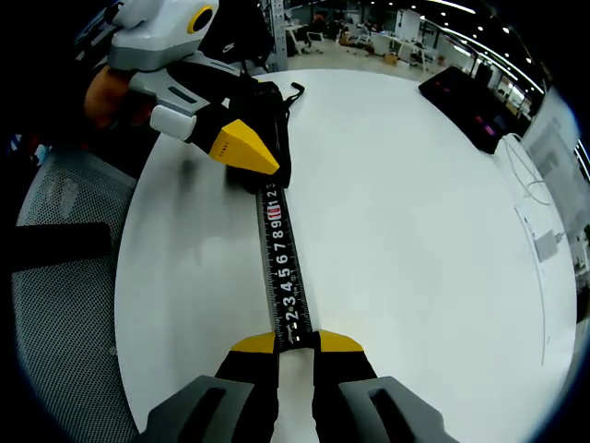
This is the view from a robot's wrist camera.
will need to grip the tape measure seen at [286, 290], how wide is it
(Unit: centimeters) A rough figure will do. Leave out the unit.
2
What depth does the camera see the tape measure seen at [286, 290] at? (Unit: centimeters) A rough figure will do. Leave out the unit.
12
